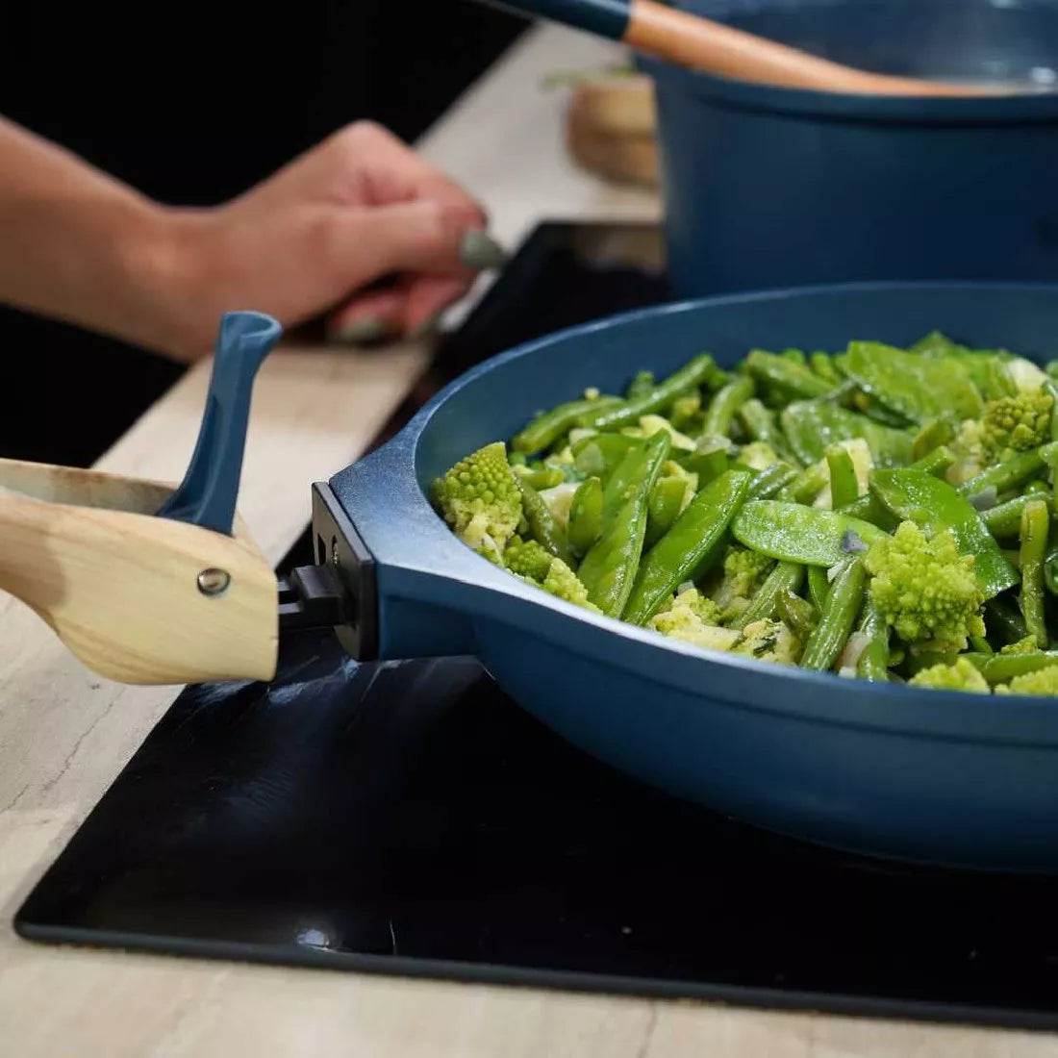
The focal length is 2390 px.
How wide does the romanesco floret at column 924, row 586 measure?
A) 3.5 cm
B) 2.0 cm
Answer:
A
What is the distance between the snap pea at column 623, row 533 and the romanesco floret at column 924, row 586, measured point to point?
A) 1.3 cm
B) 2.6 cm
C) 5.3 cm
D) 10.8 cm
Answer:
D
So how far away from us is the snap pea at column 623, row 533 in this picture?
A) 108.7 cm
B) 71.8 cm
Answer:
B
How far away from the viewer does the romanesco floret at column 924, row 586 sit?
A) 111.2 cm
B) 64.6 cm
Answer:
B
